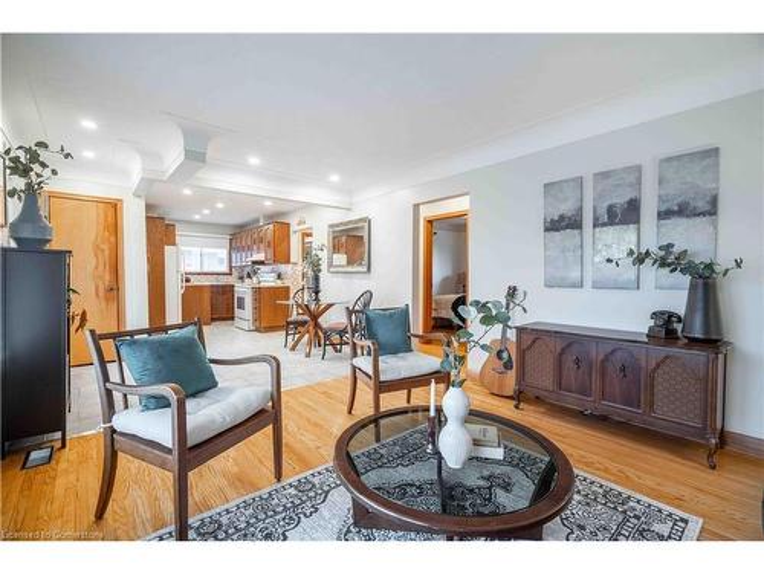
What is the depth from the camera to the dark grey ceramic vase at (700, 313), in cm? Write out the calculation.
Edges: (702, 277), (702, 341)
True span across the view ≈ 38.7 cm
Span in pixels = 341 - 277 = 64 px
Focal length ≈ 350 px
Distance from the camera = focal length · true span / span in pixels = 350 · 38.7 / 64 = 211.6 cm
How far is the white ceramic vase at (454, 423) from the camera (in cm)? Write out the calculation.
Edges: (455, 386), (455, 469)
True span across the view ≈ 32.0 cm
Span in pixels = 469 - 386 = 83 px
Distance from the camera = focal length · true span / span in pixels = 350 · 32.0 / 83 = 134.9 cm
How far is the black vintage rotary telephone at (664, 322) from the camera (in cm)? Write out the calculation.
Edges: (649, 326), (681, 325)
True span across the view ≈ 20.8 cm
Span in pixels = √((681 - 649)² + (326 - 325)²) = 32 px
Distance from the camera = focal length · true span / span in pixels = 350 · 20.8 / 32 = 227.5 cm
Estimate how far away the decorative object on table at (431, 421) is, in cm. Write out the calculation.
Edges: (434, 379), (431, 454)
True span across the view ≈ 32.6 cm
Span in pixels = √((434 - 431)² + (454 - 379)²) = 75 px
Distance from the camera = focal length · true span / span in pixels = 350 · 32.6 / 75 = 152.1 cm
